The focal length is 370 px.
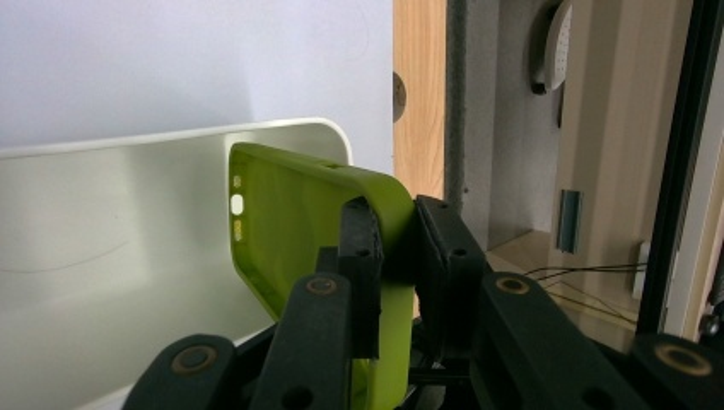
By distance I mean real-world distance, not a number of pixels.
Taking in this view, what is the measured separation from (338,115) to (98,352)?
0.220 m

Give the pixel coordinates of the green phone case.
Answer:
(299, 231)

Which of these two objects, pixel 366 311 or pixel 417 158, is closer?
pixel 366 311

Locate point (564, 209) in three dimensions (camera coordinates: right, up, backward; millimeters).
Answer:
(684, -16, -1246)

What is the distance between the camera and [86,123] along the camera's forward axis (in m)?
0.192

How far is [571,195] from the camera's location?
1220mm

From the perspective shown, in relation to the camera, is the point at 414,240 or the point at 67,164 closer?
the point at 414,240

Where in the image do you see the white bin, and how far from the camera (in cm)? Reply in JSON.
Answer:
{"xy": [110, 257], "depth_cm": 20.8}

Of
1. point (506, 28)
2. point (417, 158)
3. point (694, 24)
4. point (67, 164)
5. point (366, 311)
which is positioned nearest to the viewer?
point (366, 311)

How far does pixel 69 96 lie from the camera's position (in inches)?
7.31

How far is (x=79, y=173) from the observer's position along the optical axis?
192mm

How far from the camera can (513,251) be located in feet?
5.389

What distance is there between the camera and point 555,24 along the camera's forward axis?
59.99 inches

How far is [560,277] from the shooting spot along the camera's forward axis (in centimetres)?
128.0

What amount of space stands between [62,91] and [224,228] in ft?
0.369

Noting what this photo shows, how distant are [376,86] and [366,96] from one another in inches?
0.56

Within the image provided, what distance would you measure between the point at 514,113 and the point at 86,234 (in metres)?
1.672

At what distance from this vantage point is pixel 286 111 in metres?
0.263

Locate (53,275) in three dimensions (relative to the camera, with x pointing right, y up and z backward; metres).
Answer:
(-0.161, -0.037, -0.193)
